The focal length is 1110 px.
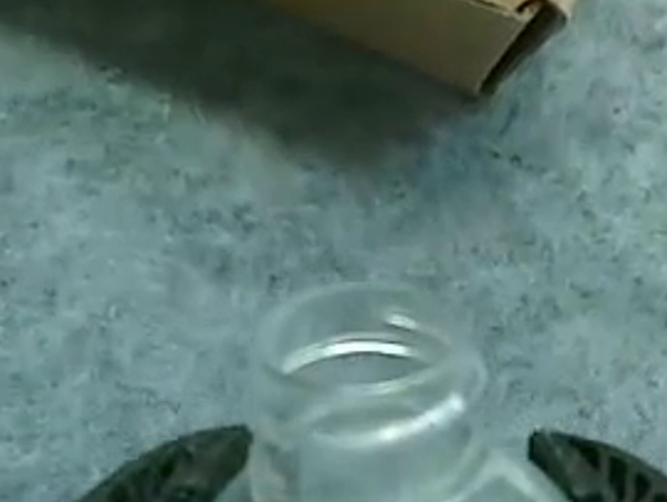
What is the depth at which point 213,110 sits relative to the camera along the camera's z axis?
203 millimetres

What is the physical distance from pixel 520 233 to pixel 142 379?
0.07 meters

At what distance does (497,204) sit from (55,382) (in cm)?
8.3

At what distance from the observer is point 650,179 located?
0.687ft

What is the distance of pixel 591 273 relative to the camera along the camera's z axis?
0.20m

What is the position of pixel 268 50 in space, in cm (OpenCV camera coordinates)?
(-1.2, -3.7, 20.7)

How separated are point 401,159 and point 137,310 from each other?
0.05m

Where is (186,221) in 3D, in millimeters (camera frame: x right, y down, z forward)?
(-25, -5, 197)

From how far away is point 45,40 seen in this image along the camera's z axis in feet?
0.66

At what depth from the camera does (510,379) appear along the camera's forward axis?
19.7 centimetres

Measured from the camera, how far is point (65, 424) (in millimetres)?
187

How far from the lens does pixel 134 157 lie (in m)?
0.20

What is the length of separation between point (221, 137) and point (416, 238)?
0.129 feet

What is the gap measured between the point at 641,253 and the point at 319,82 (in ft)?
0.22

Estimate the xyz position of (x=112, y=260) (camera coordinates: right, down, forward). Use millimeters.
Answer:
(-37, 2, 194)

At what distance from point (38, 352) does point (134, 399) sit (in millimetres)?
17

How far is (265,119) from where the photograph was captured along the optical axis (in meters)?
0.20

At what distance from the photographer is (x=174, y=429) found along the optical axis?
7.44 inches
